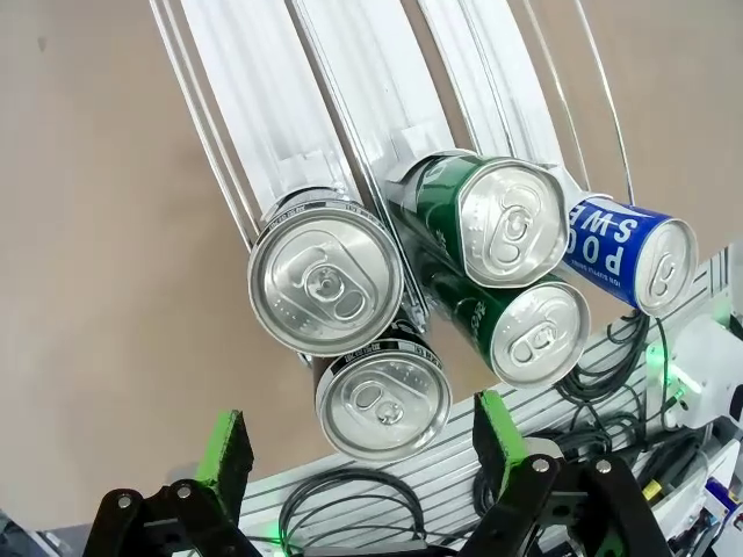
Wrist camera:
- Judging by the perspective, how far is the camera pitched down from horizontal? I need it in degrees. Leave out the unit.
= 72
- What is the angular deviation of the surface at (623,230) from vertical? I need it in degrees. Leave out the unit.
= 1
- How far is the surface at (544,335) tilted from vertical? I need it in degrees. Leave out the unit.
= 87
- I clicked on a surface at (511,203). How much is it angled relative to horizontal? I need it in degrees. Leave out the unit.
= 9
